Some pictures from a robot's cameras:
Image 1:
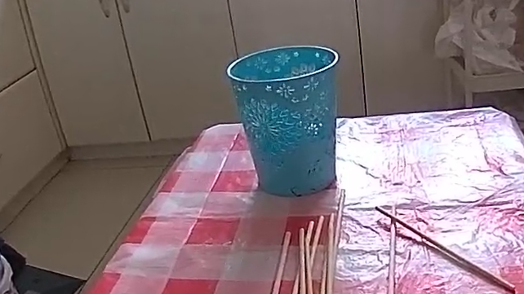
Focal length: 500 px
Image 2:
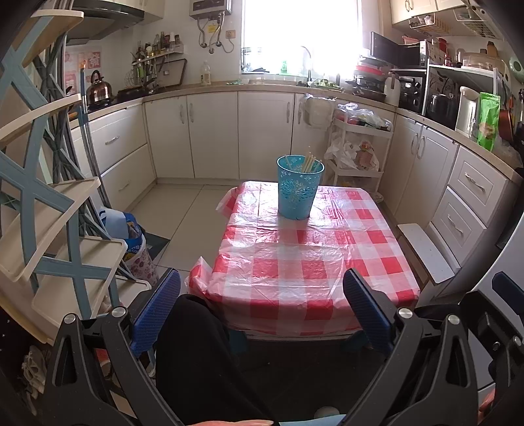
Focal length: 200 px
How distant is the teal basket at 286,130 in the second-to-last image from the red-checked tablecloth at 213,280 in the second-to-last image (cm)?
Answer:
19.0 cm
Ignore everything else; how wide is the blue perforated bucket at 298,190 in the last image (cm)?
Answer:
11.3 cm
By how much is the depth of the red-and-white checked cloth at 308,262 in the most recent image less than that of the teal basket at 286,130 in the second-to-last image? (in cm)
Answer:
11.4 cm
